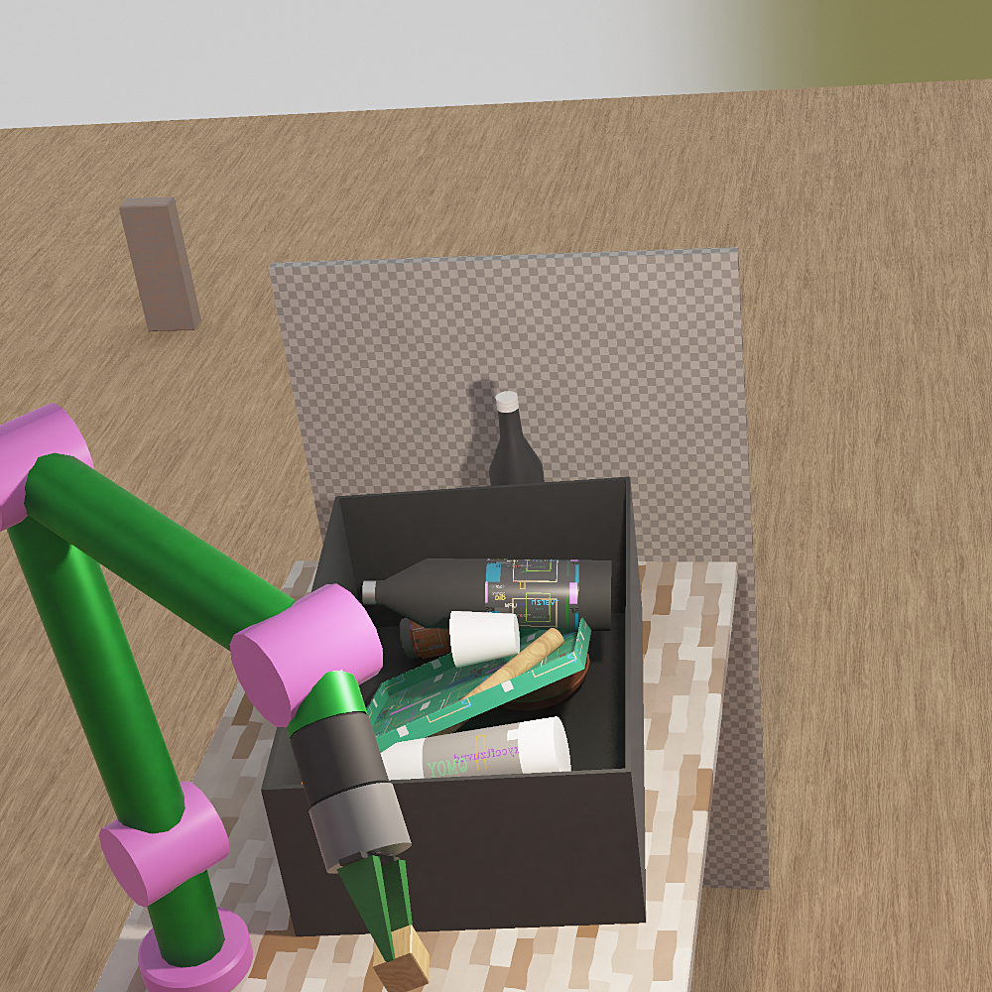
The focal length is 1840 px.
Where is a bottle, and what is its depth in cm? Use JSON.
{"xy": [500, 591], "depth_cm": 226.5}
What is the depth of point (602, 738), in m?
2.334
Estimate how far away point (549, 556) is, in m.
2.518
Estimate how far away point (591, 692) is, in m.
2.416
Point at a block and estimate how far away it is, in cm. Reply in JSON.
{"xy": [404, 963], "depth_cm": 157.2}
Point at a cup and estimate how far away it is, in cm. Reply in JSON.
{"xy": [482, 637], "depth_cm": 220.6}
